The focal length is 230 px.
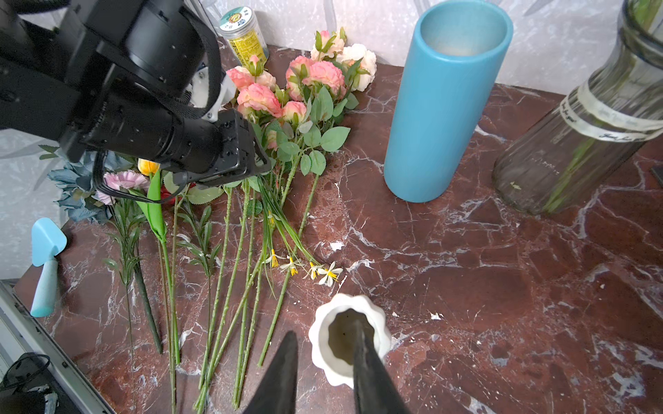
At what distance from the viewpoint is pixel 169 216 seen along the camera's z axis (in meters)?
0.45

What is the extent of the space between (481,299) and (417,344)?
99mm

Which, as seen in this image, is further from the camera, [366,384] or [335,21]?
[335,21]

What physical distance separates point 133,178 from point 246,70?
0.29m

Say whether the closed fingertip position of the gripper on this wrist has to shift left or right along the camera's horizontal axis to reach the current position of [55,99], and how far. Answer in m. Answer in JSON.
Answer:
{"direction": "left", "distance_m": 0.161}

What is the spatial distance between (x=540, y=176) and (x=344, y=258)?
0.26 m

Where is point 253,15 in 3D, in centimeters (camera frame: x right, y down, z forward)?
(-15.1, -39.1, 50.3)

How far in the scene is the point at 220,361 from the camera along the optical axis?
330mm

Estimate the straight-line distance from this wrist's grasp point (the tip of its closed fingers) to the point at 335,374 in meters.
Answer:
0.07

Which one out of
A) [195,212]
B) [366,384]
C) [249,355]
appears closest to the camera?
[366,384]

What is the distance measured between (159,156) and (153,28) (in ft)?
0.31

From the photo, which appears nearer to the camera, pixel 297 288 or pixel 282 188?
pixel 297 288

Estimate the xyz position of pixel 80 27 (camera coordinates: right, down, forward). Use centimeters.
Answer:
(-15.0, -10.4, 14.3)

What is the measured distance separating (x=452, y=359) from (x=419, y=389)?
2.04 inches

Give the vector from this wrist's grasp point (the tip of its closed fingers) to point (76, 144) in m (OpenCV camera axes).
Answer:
(-0.170, -0.091, 0.063)

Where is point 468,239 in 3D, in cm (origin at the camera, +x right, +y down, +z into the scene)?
(20.5, 4.1, 32.8)

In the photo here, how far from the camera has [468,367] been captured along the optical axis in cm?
27.6

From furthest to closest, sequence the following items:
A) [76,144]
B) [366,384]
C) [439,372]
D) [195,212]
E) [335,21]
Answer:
[335,21] > [195,212] > [439,372] > [76,144] > [366,384]

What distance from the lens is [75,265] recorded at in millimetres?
444

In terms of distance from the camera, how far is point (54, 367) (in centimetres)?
37.2

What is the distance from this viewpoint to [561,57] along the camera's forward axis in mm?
368

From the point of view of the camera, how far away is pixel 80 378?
360 millimetres

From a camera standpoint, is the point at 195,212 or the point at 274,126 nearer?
the point at 274,126

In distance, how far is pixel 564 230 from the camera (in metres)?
0.31

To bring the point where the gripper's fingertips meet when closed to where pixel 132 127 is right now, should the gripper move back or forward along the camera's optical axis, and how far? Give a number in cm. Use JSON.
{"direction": "forward", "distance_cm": 8.5}

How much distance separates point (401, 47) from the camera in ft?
1.54

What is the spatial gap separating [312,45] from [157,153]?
490 millimetres
